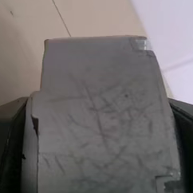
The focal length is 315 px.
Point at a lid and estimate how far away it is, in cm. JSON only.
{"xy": [100, 154], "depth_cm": 6.7}
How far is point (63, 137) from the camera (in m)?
0.07
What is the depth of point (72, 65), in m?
0.08
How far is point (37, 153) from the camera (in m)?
0.07
